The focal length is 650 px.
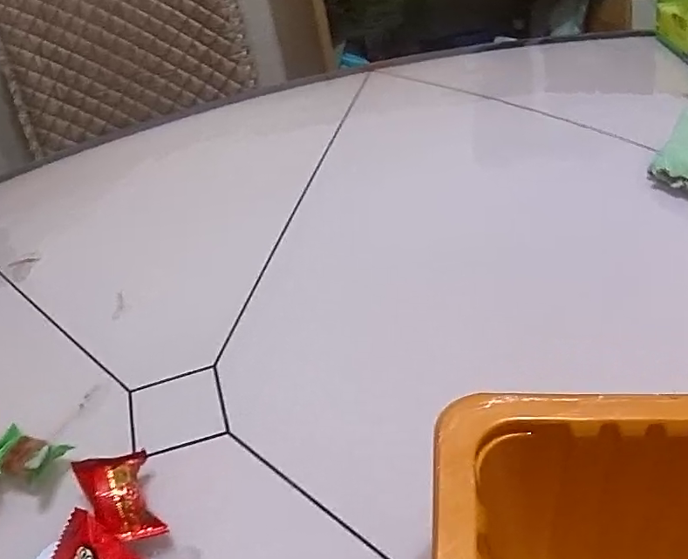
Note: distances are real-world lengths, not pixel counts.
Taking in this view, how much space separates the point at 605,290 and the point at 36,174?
1.571 ft

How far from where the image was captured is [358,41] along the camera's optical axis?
4.279 ft

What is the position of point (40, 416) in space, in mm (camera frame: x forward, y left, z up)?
(303, 155, -66)

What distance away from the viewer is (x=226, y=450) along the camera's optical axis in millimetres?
273

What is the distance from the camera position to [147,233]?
0.426m

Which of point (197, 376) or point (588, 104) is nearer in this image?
point (197, 376)

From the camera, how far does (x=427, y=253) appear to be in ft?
1.202

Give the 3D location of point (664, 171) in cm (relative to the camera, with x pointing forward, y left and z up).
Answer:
(39.2, -21.1, 8.0)

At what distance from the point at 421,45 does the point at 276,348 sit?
3.804 feet

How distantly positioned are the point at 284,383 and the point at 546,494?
14.3cm

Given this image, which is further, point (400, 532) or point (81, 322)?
point (81, 322)

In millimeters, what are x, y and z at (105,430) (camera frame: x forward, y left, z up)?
(291, 114, -70)

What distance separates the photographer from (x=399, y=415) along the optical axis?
0.913 feet

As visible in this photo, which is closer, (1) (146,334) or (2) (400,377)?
(2) (400,377)

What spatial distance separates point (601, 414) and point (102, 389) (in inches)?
9.44

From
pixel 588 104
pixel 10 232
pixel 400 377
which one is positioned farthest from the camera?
pixel 588 104

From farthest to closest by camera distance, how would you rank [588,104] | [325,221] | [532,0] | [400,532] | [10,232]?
[532,0] → [588,104] → [10,232] → [325,221] → [400,532]

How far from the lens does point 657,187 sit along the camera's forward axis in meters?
0.402

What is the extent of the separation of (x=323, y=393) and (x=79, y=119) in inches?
38.83

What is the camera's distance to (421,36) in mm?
1350

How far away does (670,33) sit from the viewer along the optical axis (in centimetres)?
60.1

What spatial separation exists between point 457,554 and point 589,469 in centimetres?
6.0

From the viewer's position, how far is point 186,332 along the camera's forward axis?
340 mm
